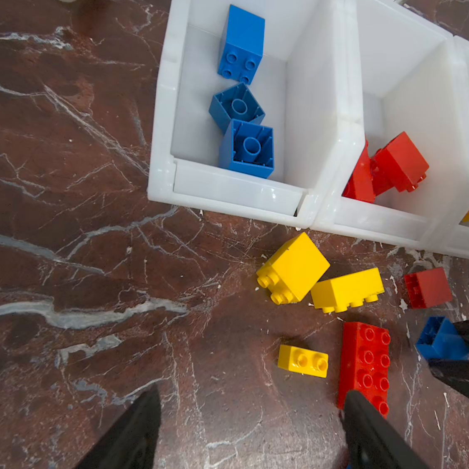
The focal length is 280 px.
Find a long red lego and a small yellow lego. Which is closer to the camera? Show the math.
Long red lego: at (365, 340), depth ≈ 22.3 cm
Small yellow lego: at (298, 359), depth ≈ 19.9 cm
Compare the depths: 19.9 < 22.3
Answer: small yellow lego
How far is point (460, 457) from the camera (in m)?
0.256
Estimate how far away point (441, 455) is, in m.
0.249
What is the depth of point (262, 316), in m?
0.221
